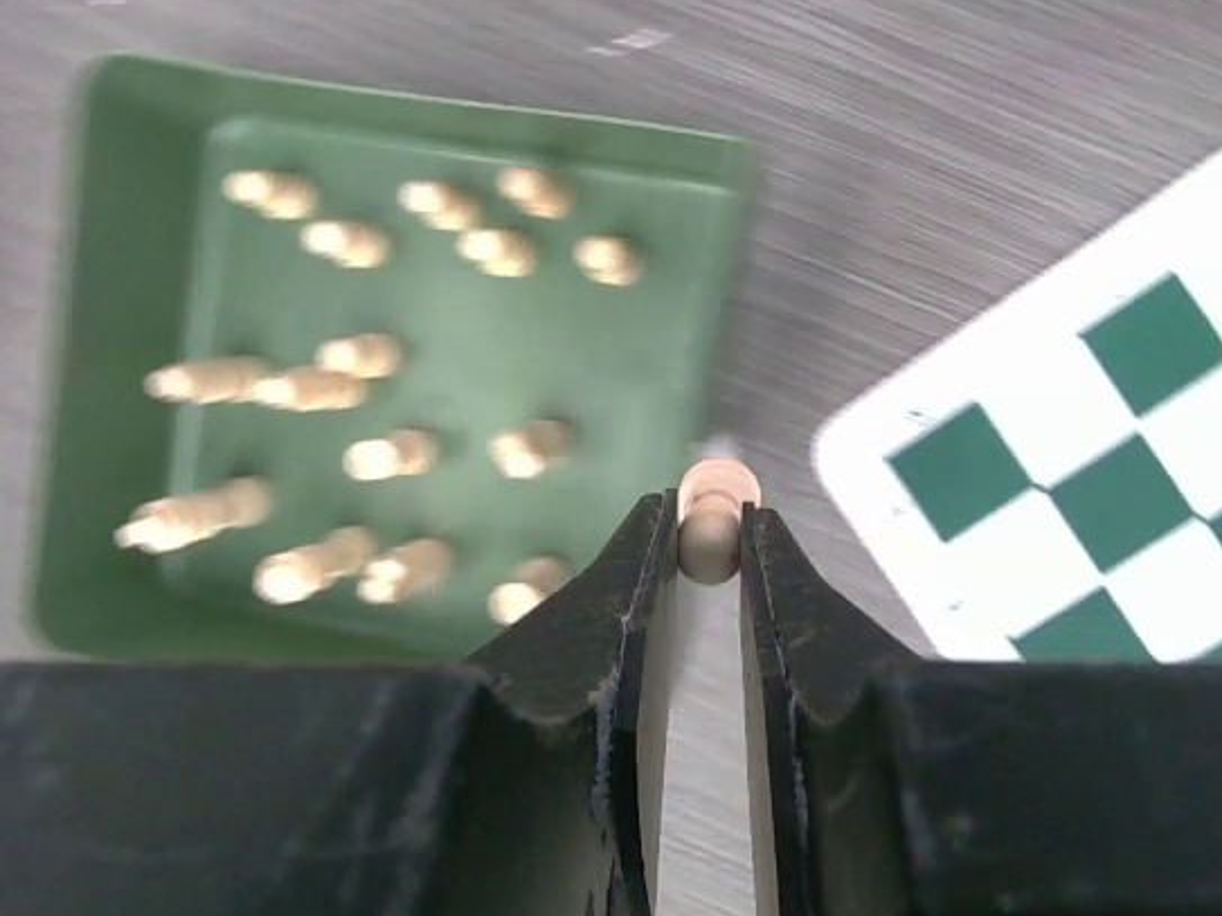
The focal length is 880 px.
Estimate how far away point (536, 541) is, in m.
0.306
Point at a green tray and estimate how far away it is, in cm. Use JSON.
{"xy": [176, 273], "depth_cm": 29.9}
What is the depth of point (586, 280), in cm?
29.7
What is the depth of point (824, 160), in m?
0.288
